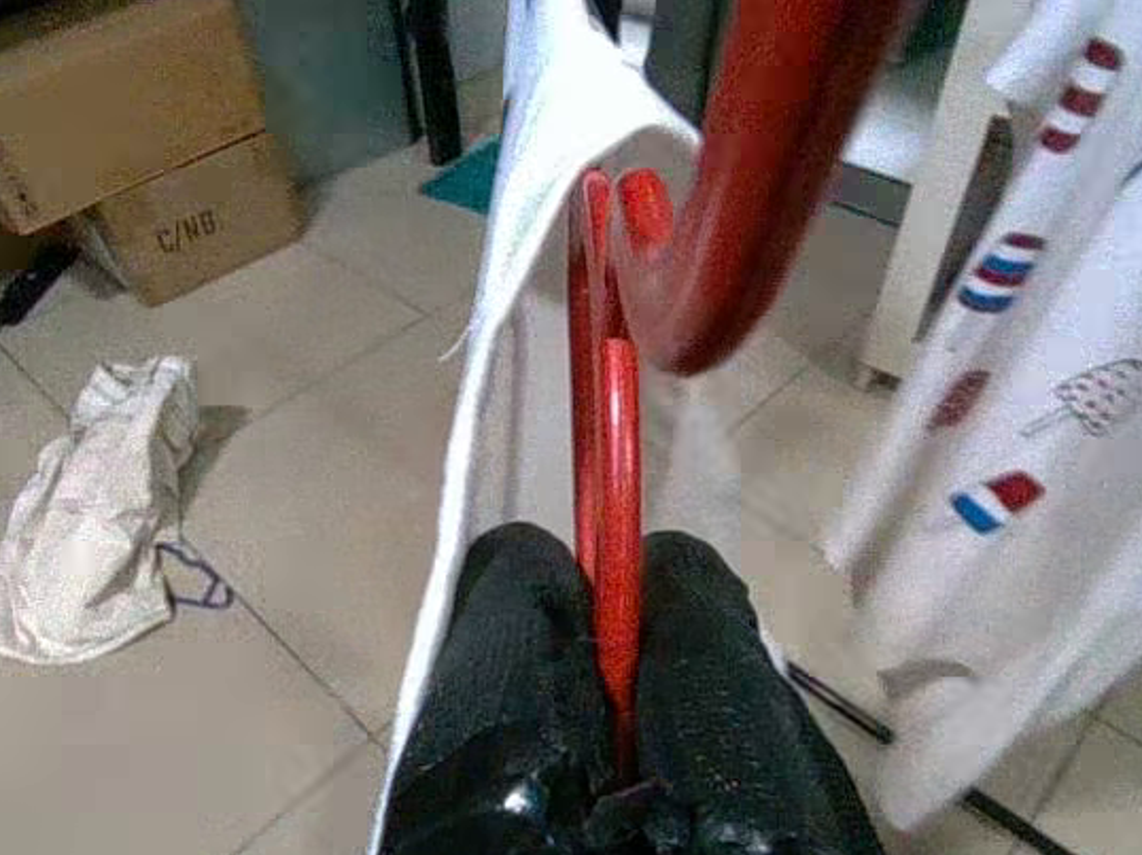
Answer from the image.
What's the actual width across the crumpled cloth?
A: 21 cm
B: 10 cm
A
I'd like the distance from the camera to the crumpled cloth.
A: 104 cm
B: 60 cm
A
